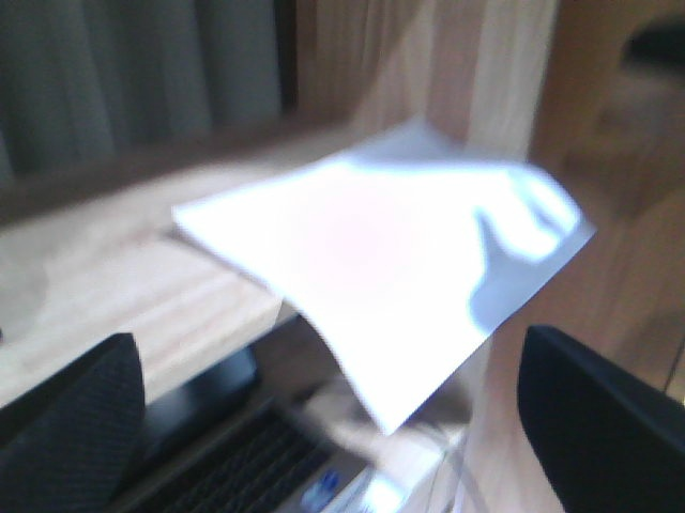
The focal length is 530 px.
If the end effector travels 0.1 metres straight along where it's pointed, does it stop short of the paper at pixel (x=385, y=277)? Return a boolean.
true
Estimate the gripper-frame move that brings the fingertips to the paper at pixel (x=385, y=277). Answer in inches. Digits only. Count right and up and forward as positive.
[1.7, -3.5, 8.7]
